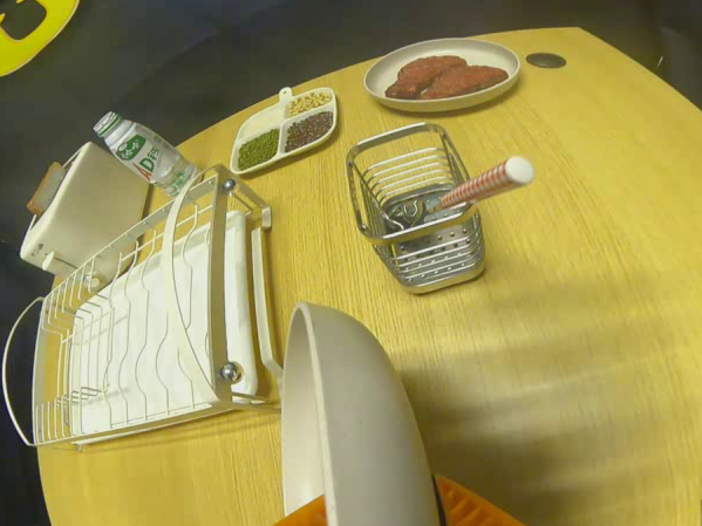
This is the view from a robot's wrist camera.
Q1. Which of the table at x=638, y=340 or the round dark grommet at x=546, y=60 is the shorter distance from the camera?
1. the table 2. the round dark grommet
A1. 1

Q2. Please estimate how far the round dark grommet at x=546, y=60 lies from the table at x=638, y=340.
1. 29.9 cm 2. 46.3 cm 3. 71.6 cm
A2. 2

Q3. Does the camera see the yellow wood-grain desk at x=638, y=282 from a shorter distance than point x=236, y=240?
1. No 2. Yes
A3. 2

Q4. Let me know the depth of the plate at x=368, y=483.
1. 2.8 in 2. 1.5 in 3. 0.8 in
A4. 1

